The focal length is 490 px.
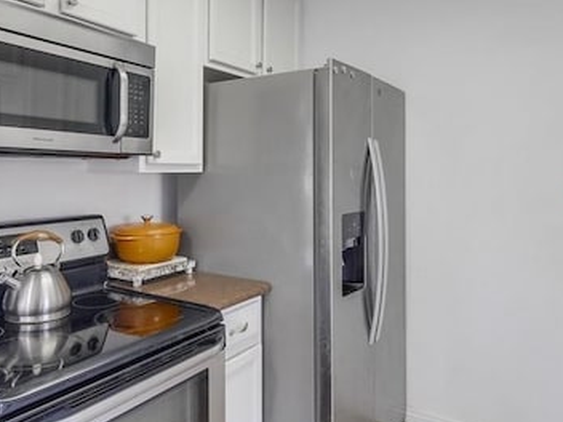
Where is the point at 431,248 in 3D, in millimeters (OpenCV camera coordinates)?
(736, 180, 2621)

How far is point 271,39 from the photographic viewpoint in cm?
250

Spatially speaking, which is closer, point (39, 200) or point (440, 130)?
point (39, 200)

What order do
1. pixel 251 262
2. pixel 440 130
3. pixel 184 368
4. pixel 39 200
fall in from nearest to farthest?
pixel 184 368 < pixel 39 200 < pixel 251 262 < pixel 440 130

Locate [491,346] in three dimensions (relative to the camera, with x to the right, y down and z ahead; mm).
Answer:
(972, 626, 2528)

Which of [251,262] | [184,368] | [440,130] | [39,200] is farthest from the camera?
[440,130]

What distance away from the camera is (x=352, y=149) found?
1998mm

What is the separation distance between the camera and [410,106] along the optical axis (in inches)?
103

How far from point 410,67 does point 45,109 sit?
190 cm

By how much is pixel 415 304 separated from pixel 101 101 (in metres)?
1.90

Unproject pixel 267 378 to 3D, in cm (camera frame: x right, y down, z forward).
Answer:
(-6, 65, 202)

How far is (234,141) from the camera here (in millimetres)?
2011

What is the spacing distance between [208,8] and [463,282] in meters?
1.76

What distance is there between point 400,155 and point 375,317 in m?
0.83

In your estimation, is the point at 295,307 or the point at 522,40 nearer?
the point at 295,307

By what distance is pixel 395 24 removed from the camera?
263cm

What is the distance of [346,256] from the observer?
81.4 inches

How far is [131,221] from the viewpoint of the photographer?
6.90ft

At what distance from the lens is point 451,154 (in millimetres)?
2543

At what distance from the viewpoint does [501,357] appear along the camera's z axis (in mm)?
2513

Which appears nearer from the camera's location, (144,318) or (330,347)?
(144,318)

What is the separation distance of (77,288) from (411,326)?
1.71 meters

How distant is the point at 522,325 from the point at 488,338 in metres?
0.16
